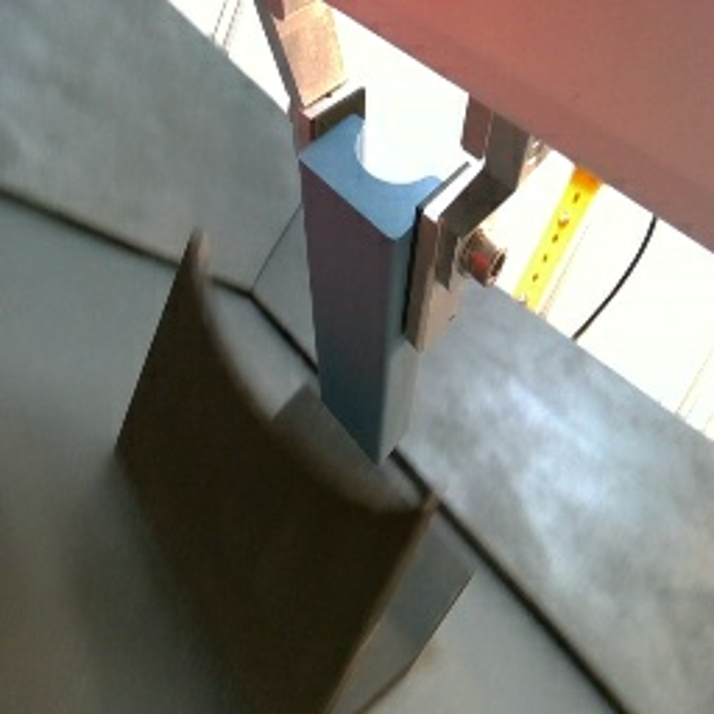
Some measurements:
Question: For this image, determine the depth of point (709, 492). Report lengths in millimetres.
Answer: The camera is 328 millimetres from point (709, 492).

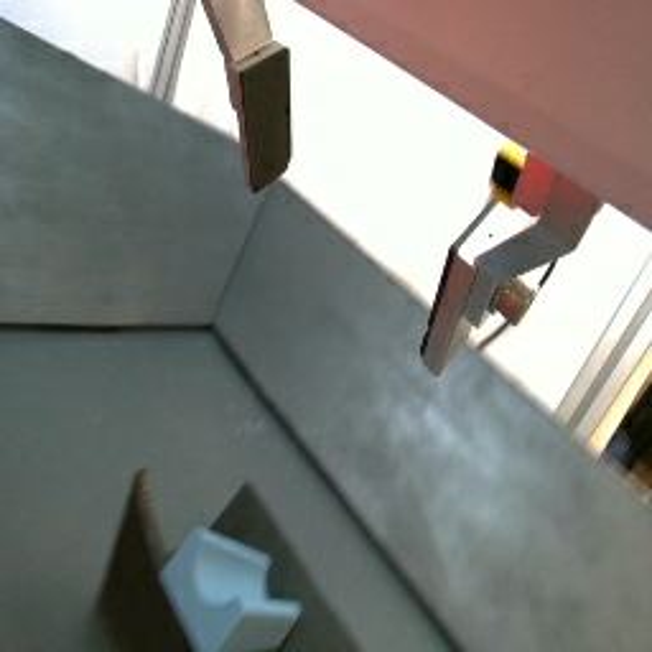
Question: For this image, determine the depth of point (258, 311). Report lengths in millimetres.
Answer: The camera is 503 millimetres from point (258, 311).

